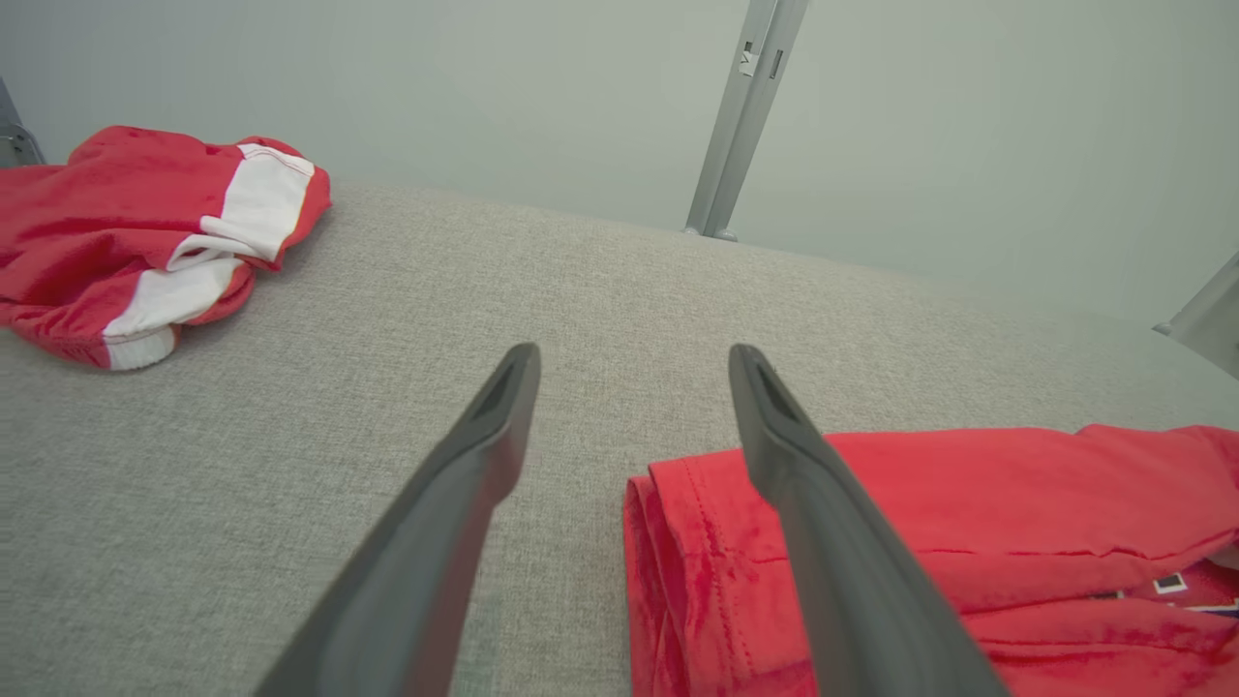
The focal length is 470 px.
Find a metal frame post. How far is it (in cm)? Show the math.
Position in the image: (740, 116)
Edges: (720, 106), (765, 121)
Size in the image = √((765 − 720)² + (121 − 106)²) = 47 px
Actual size ≈ 6.9 cm
Depth = focal length × actual size / size in the image = 470 × 6.9 / 47 = 69.0 cm
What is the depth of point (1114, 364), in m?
0.379
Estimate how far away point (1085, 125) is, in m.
0.661
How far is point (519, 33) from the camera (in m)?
0.581
